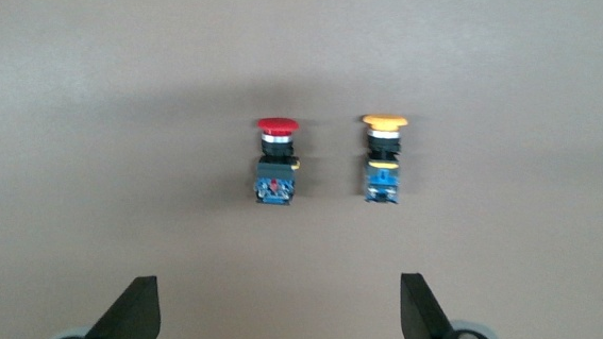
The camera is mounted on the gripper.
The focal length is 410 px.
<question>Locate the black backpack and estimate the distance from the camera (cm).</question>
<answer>Not found.</answer>
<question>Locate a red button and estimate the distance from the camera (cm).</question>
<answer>(x=275, y=160), 37.9 centimeters</answer>
